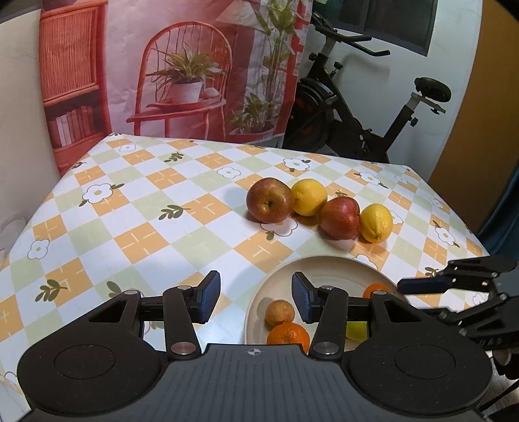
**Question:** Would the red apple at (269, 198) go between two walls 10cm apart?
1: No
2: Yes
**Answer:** 2

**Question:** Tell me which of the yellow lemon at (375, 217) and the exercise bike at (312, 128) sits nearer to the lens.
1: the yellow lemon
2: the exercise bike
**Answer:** 1

